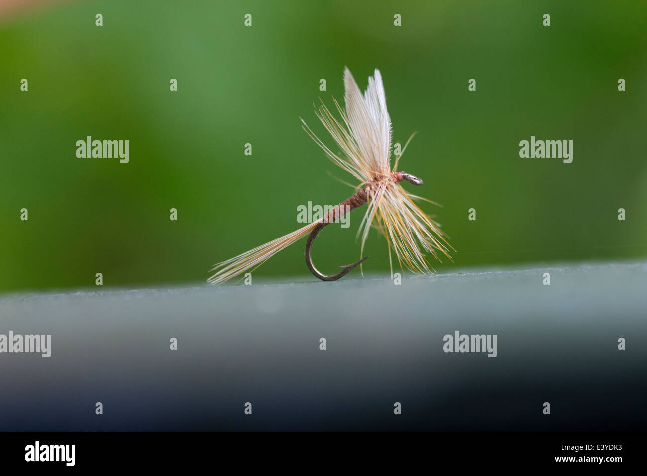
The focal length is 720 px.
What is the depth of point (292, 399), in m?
0.047
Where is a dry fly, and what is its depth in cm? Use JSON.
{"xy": [371, 190], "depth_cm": 5.4}
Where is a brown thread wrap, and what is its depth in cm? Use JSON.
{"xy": [345, 204], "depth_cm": 5.4}
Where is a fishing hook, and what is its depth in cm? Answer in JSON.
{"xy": [338, 213], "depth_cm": 5.4}
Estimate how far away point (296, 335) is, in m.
0.048
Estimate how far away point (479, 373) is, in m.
0.047
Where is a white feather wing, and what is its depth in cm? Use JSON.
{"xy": [369, 121], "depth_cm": 5.4}
